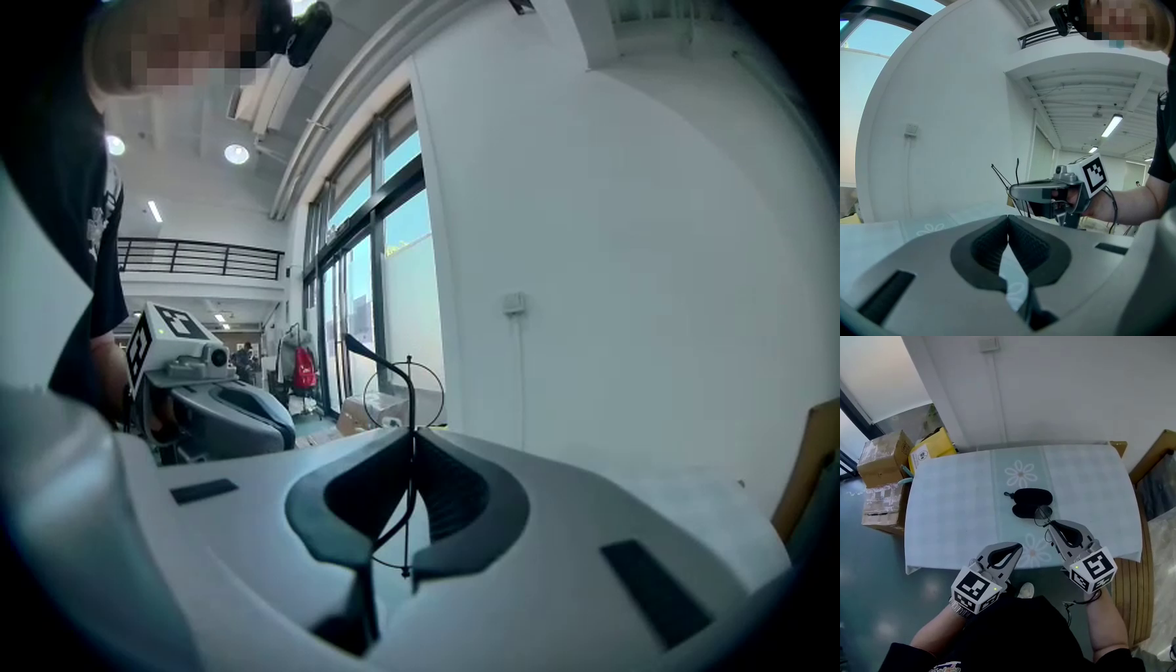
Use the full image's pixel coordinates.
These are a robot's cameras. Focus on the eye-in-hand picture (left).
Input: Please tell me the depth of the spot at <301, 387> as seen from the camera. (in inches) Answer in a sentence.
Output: Looking through the camera, the spot at <301, 387> is about 93.8 inches away.
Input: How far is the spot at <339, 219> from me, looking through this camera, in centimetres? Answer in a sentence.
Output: The spot at <339, 219> lies at roughly 258.8 centimetres from the camera.
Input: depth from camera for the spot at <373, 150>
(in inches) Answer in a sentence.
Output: The distance from the camera to the spot at <373, 150> is 73.1 inches.
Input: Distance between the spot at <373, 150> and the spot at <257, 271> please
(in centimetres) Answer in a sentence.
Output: The actual distance between the spot at <373, 150> and the spot at <257, 271> is close to 335.5 centimetres.
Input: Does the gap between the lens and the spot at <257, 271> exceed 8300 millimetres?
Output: no
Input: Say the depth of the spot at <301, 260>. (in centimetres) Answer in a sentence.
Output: The z-distance from the camera to the spot at <301, 260> is 337.2 centimetres.
